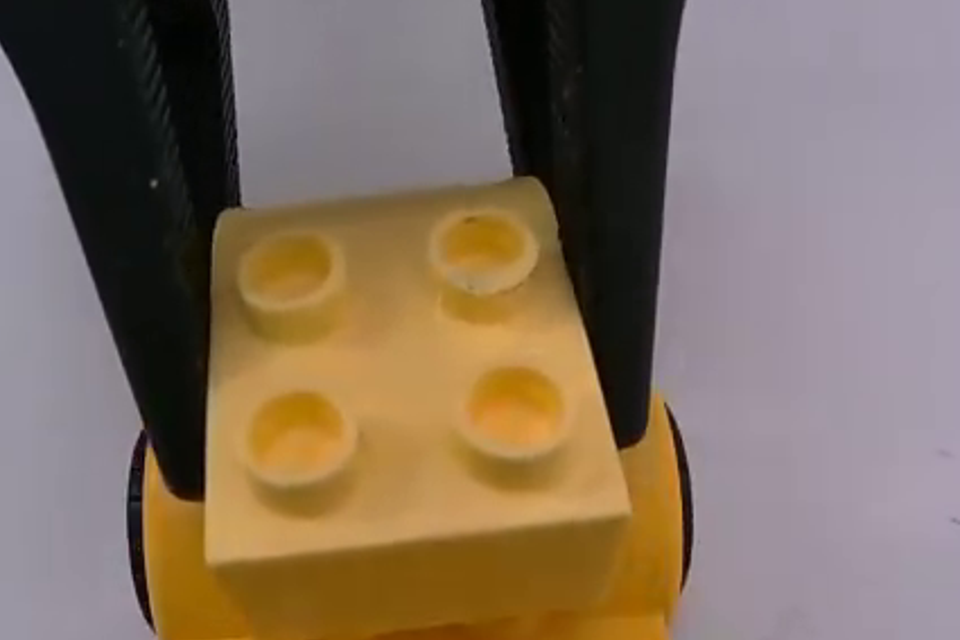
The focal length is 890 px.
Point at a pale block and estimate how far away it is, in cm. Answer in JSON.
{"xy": [409, 396], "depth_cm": 7.4}
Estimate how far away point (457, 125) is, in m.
0.18
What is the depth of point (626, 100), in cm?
7.1
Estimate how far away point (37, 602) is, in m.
0.12
